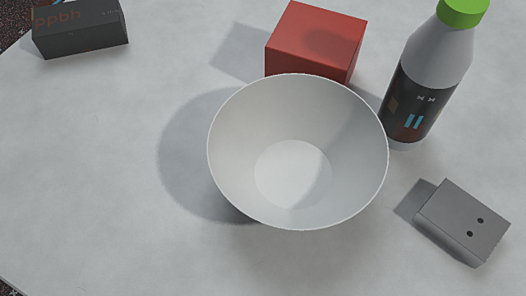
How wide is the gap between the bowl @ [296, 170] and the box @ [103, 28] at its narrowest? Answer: 17 centimetres
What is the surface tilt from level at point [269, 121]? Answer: 51°
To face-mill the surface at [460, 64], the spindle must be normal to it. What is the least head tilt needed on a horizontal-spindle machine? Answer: 20°
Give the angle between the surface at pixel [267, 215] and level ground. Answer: 54°
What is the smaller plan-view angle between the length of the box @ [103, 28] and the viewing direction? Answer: 74°
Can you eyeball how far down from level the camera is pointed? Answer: 60°
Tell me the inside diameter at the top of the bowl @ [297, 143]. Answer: 14 centimetres
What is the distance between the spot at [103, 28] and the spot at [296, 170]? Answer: 25 centimetres
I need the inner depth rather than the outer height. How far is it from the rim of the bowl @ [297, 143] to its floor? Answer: 5 centimetres
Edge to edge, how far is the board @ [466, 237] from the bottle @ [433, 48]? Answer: 4 centimetres
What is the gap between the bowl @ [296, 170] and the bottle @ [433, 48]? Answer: 2 centimetres
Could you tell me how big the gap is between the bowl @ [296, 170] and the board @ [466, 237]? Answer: 5 centimetres
